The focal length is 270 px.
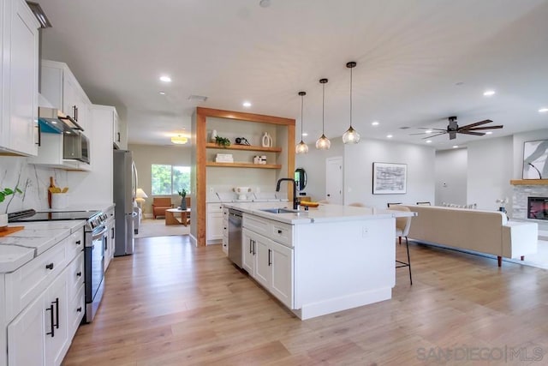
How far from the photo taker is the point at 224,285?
3225 mm

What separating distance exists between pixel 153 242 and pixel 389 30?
5407 mm

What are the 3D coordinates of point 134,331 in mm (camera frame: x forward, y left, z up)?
(2205, 1148, -1222)

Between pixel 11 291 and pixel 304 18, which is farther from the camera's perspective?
pixel 304 18

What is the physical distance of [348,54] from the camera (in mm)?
3129

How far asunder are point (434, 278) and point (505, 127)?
554 cm

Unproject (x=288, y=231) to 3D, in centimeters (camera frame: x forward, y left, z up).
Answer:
(240, -13, -44)

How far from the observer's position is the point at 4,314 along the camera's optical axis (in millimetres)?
1063

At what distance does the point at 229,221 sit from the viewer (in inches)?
157

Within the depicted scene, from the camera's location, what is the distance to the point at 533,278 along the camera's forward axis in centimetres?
352

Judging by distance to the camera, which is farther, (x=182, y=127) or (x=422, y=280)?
(x=182, y=127)

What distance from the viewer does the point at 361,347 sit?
200cm

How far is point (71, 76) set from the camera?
300 centimetres

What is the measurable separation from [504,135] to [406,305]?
25.5 ft

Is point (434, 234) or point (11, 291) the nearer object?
point (11, 291)

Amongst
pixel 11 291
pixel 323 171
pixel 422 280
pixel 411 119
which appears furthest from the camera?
pixel 323 171

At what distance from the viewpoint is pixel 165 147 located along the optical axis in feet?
34.6

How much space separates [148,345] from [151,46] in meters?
2.92

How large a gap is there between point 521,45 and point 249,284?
4045 mm

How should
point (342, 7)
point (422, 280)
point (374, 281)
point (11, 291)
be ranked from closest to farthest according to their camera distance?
point (11, 291) → point (342, 7) → point (374, 281) → point (422, 280)

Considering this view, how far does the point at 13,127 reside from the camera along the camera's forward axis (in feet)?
5.66

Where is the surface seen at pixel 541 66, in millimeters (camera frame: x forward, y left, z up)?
(3373, -3376, 1469)

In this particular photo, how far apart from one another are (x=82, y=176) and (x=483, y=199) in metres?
10.2
